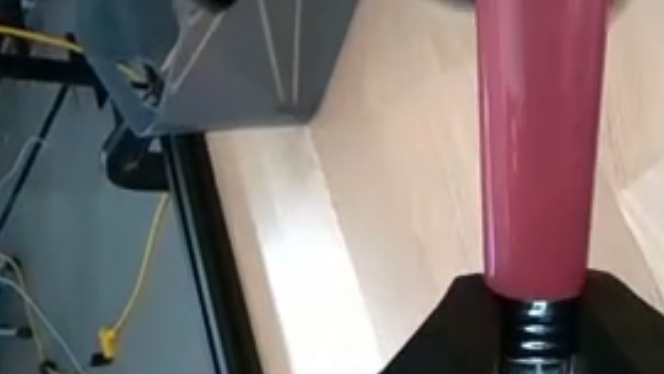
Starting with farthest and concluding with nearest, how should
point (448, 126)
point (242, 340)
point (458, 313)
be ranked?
1. point (242, 340)
2. point (448, 126)
3. point (458, 313)

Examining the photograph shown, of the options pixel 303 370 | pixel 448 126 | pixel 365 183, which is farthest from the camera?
pixel 303 370

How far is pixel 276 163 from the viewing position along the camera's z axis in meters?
0.428

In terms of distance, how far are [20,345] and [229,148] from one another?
147.51 inches

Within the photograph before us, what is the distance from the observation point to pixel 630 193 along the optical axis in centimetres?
24.3

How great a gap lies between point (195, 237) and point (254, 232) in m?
0.044

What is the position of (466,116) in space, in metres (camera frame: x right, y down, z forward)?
(0.053, -0.027, 0.307)

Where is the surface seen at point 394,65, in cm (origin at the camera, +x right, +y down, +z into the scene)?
(2.8, -5.3, 34.6)

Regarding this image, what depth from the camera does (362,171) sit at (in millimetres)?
363

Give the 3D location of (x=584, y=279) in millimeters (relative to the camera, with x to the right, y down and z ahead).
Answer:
(32, 12, 97)

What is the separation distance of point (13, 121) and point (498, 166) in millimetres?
4390

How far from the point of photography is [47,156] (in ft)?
12.267

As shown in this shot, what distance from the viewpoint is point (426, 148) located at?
0.327 metres

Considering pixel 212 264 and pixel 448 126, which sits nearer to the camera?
pixel 448 126

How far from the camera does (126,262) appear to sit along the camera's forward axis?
116.79 inches

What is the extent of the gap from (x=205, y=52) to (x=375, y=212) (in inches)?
4.07

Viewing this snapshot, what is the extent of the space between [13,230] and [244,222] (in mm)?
3997

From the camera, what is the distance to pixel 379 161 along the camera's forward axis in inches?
13.89

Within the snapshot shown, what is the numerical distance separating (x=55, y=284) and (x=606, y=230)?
3.593 m

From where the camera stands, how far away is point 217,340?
1.454ft

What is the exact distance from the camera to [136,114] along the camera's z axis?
1.254ft

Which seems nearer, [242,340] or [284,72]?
[284,72]

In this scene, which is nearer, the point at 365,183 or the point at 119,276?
the point at 365,183
